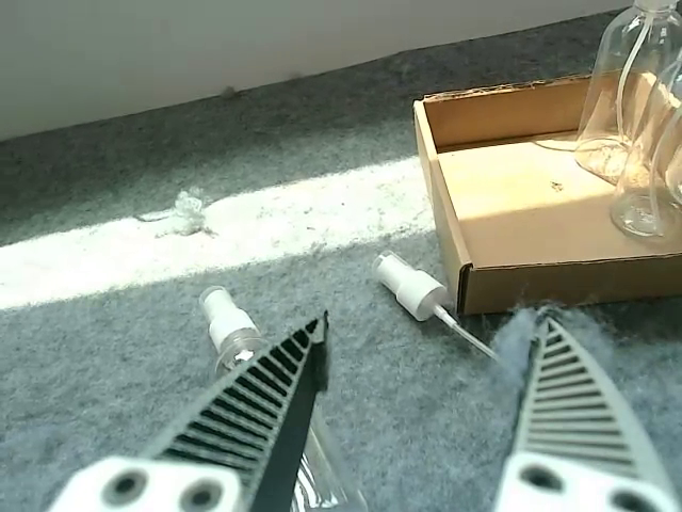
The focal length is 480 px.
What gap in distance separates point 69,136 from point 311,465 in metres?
0.374

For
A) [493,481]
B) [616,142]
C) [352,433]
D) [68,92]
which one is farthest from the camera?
[68,92]

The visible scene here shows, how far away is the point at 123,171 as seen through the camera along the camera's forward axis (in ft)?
1.272

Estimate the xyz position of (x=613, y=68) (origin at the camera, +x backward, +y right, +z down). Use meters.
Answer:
(-0.271, 0.153, -0.105)

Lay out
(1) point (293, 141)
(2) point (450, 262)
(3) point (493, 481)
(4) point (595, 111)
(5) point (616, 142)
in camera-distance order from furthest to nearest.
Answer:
(1) point (293, 141), (5) point (616, 142), (4) point (595, 111), (2) point (450, 262), (3) point (493, 481)

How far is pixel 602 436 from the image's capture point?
8.0 centimetres

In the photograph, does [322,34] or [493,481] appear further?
[322,34]

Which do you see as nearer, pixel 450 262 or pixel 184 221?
pixel 450 262

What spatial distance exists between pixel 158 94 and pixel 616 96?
36.9cm

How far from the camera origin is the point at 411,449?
21.8 cm

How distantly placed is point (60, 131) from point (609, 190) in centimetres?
45.2

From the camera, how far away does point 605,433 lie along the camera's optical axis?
8.1cm

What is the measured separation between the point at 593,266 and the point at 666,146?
0.114 m

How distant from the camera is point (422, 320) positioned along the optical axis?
0.838ft

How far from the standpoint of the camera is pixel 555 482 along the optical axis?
70 millimetres

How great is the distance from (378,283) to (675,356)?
15.1cm

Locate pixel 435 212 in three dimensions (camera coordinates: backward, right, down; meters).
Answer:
(-0.299, 0.059, -0.026)

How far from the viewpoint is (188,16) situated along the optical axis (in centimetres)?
40.1

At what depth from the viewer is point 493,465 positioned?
21.0cm

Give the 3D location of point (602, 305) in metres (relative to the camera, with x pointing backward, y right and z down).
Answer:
(-0.254, 0.138, 0.027)

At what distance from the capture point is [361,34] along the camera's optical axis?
0.435 metres

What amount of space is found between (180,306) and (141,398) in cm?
5.8
